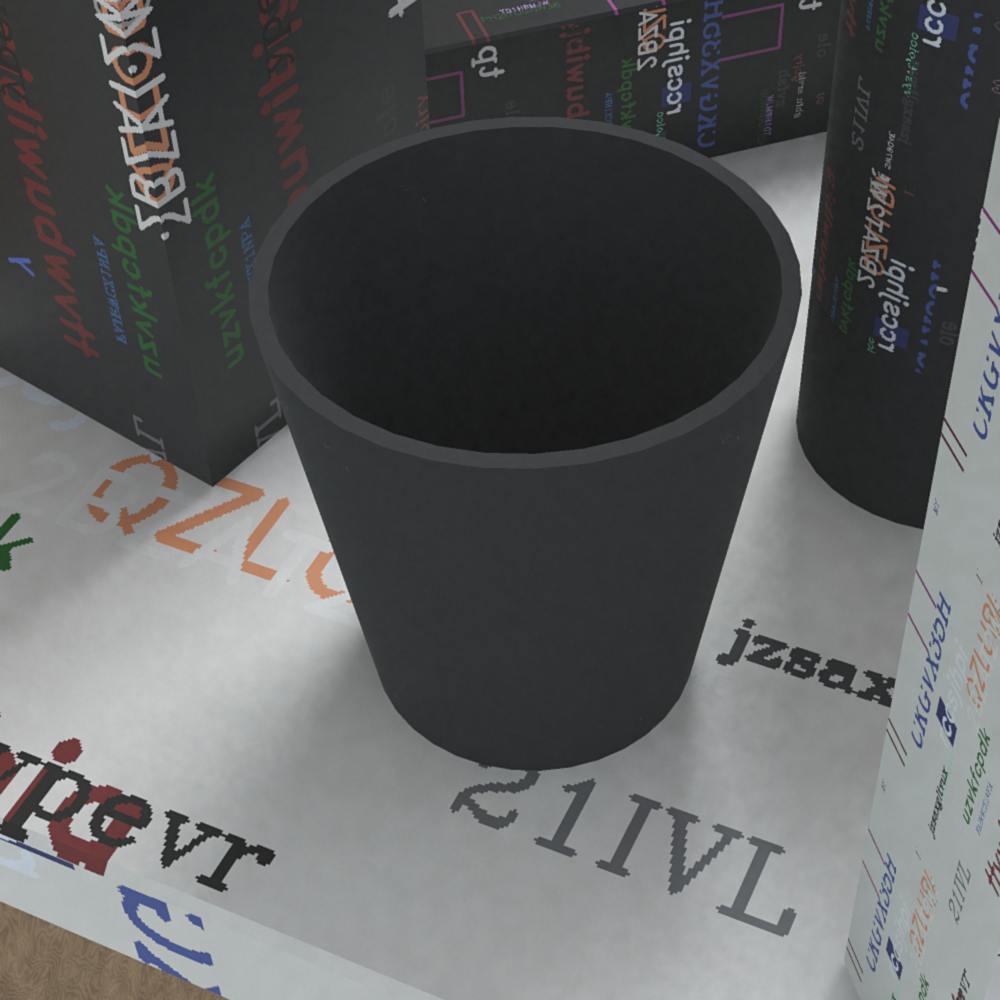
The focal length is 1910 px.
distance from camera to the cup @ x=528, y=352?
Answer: Roughly 35.4 cm from the viewpoint.
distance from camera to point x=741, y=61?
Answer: Roughly 45.0 cm from the viewpoint.
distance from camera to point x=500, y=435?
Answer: Roughly 36.5 cm from the viewpoint.
